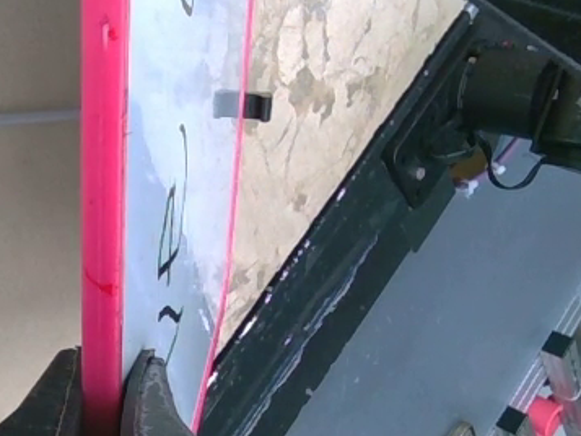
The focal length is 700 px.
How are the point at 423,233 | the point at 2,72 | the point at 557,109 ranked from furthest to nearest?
1. the point at 423,233
2. the point at 557,109
3. the point at 2,72

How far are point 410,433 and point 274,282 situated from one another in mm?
318

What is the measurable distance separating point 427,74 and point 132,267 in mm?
465

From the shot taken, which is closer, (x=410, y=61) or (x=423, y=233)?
(x=410, y=61)

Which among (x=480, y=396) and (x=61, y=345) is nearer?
(x=61, y=345)

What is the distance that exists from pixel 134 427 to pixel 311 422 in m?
0.484

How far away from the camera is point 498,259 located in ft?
2.443

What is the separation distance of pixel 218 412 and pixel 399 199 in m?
0.217

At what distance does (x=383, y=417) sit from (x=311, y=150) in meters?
0.301

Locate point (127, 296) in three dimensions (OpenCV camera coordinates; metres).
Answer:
(-0.027, 0.013, 0.112)

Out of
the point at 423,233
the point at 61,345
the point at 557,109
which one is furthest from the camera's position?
the point at 423,233

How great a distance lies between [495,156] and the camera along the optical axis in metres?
0.621

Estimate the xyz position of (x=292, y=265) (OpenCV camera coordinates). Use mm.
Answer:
(-1, 33, 489)

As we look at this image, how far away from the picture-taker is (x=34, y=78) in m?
0.296

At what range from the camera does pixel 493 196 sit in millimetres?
691

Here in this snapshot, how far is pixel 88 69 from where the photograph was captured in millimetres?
96

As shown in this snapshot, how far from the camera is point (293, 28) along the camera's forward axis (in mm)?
424

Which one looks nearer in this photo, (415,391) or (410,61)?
(410,61)

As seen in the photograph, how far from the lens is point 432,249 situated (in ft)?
2.064

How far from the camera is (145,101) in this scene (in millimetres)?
113

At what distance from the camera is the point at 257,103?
383 millimetres

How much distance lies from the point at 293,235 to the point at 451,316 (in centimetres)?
27.6

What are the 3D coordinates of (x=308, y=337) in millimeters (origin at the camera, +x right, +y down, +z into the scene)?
(11, 88, 523)
